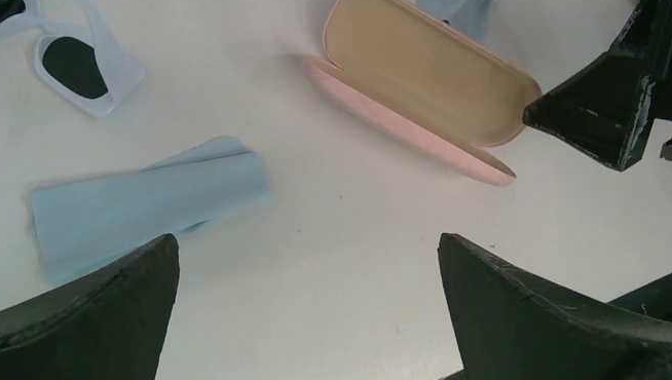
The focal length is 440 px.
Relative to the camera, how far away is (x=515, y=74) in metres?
0.311

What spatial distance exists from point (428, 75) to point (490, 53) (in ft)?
0.142

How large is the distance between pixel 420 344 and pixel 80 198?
232mm

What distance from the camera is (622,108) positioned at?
240 millimetres

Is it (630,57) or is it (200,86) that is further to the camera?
(200,86)

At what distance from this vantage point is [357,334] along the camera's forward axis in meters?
0.283

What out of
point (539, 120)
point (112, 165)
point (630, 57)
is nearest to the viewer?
point (630, 57)

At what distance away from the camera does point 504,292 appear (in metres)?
0.101

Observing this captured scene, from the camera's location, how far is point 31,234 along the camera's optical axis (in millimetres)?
245

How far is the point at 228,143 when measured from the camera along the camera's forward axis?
0.953 ft

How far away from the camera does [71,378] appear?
0.263ft

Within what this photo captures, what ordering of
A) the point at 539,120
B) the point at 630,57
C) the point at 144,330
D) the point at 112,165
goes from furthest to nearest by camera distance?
the point at 539,120, the point at 112,165, the point at 630,57, the point at 144,330

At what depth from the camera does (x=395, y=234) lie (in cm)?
30.7

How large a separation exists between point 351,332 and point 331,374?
0.094ft

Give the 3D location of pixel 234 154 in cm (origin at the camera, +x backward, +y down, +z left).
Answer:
(-29.0, -2.3, 6.7)

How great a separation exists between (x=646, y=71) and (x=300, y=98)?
0.198 meters

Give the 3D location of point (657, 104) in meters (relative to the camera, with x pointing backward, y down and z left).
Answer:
(-0.234, -0.044, -0.165)

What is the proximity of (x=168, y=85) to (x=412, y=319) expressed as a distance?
22.5 centimetres

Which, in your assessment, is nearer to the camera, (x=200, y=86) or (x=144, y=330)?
(x=144, y=330)

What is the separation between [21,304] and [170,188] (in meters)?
0.191

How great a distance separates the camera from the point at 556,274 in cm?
33.5

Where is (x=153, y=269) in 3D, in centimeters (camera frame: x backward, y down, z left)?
(-12.2, 2.2, 5.1)

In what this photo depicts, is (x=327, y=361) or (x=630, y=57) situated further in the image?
(x=327, y=361)
